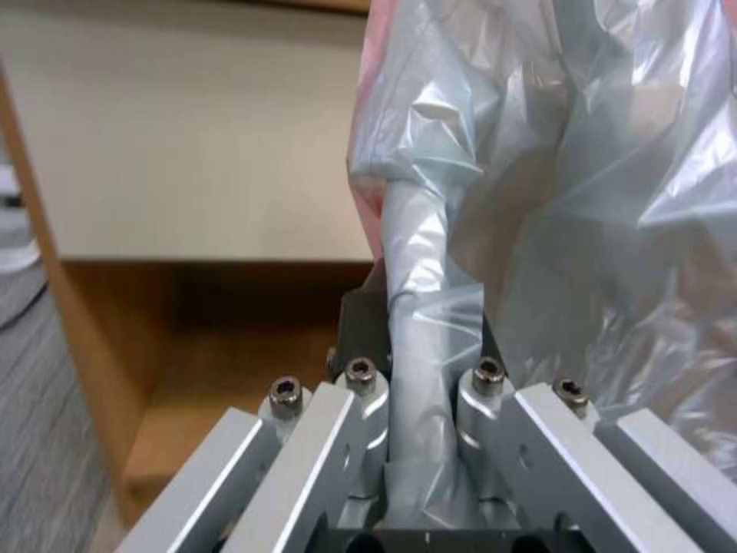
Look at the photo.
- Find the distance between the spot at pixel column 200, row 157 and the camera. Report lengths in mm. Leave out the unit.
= 275
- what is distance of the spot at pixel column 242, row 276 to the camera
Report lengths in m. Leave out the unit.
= 0.665
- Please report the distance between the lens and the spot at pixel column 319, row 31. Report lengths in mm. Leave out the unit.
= 249
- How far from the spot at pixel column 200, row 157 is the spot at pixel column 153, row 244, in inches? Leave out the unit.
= 2.8
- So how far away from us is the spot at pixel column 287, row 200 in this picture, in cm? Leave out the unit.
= 29.9
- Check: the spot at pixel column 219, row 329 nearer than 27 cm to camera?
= No.
